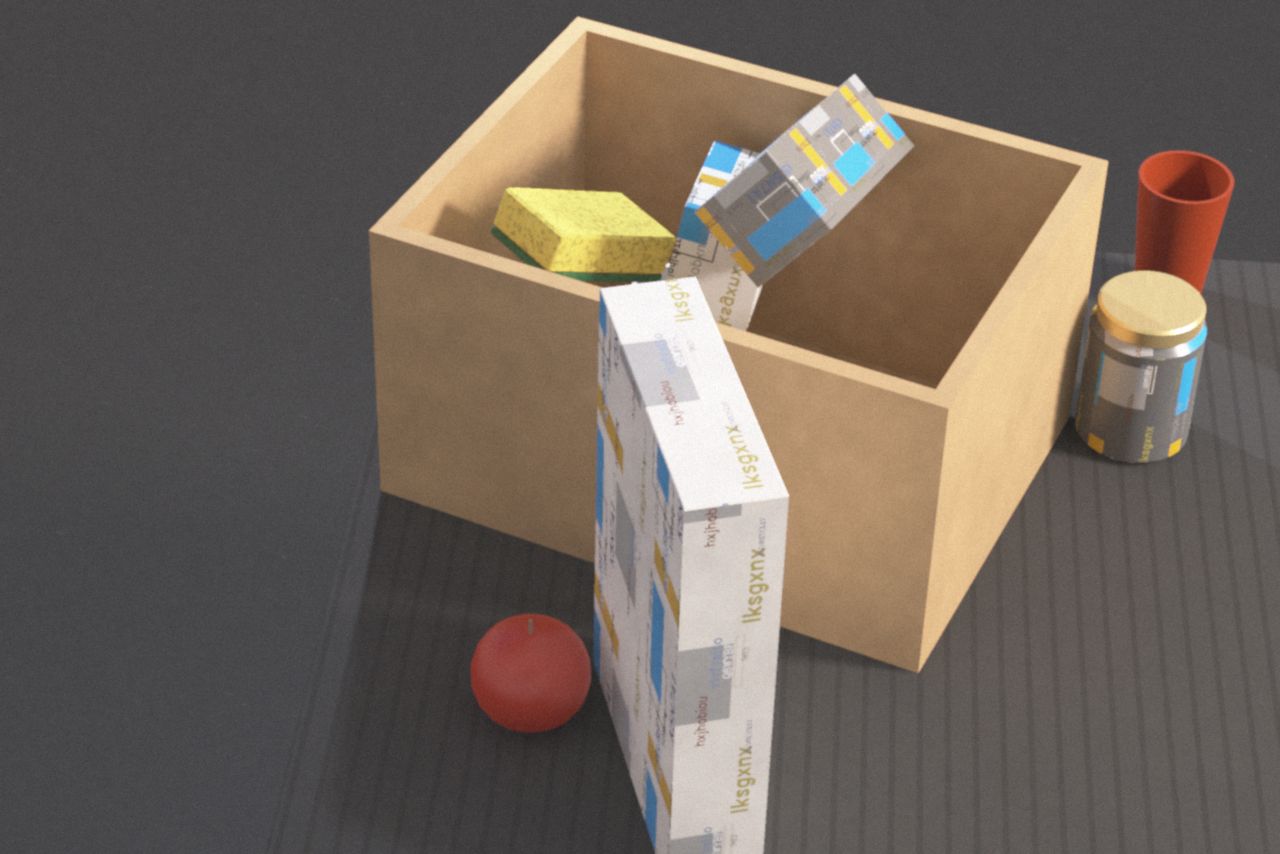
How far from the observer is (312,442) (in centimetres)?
302.1

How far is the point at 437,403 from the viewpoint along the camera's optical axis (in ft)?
6.30

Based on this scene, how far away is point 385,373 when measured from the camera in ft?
6.32

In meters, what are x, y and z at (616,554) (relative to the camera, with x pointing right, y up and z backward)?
(-0.014, -0.077, -1.735)

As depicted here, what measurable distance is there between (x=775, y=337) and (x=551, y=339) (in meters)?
0.34

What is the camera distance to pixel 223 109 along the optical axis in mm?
3512

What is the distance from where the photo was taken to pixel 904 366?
210.1 centimetres

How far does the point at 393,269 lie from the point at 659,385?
12.63 inches

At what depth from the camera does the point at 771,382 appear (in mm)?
1777

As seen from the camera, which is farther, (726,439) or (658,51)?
(658,51)

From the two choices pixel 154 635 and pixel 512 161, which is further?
pixel 154 635

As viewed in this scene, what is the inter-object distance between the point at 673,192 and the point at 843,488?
0.38m

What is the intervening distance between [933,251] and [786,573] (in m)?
0.29

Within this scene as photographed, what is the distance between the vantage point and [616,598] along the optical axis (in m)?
1.75

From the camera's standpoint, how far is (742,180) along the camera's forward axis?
1.83m

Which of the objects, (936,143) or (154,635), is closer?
(936,143)

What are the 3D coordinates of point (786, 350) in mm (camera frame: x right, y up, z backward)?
(90, 47, -1767)

